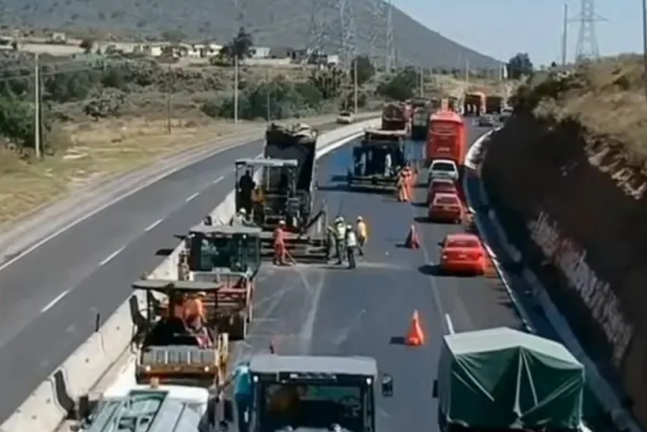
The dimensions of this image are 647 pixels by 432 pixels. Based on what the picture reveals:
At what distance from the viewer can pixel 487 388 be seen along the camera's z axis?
25231 millimetres

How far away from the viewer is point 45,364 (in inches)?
1411

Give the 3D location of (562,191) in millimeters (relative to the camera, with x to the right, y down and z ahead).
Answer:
(8618, -886, 56439)

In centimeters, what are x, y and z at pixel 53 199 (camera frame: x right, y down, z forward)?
(-1201, -73, 6931)

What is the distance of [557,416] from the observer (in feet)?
82.5

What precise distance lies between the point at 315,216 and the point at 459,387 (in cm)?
2963

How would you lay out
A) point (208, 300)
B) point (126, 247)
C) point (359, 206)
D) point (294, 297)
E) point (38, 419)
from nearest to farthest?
point (38, 419), point (208, 300), point (294, 297), point (126, 247), point (359, 206)

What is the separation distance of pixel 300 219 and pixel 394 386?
21107mm

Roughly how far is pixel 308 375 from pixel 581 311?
2109 cm

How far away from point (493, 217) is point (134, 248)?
59.4ft

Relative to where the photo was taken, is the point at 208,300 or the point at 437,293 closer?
the point at 208,300

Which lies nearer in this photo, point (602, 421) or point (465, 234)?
point (602, 421)

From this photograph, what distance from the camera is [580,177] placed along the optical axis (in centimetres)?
5428

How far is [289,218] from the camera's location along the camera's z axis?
2148 inches

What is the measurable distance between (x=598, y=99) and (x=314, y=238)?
2362cm

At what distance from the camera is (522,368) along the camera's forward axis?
82.6ft

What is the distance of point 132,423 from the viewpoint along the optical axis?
21950 mm

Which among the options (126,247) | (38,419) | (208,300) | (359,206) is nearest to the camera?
(38,419)

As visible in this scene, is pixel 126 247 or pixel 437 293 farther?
pixel 126 247

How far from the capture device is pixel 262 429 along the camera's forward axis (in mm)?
22399

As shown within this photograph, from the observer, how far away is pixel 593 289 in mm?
42453

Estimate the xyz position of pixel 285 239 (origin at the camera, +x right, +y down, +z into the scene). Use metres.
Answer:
(-1.28, 0.81, 52.39)

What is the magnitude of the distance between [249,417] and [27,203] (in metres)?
46.0
